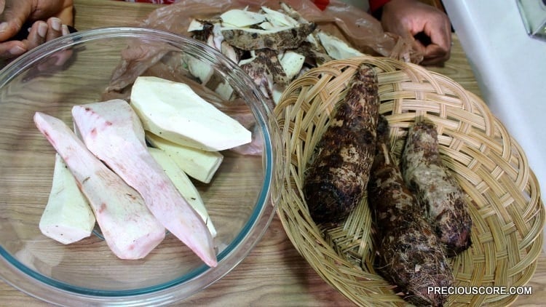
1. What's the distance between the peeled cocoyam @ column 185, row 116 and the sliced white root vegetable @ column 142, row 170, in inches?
2.8
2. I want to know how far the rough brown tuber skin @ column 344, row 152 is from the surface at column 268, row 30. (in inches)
9.0
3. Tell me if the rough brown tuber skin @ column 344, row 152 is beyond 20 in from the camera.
yep
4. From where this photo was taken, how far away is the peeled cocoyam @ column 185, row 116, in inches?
22.7
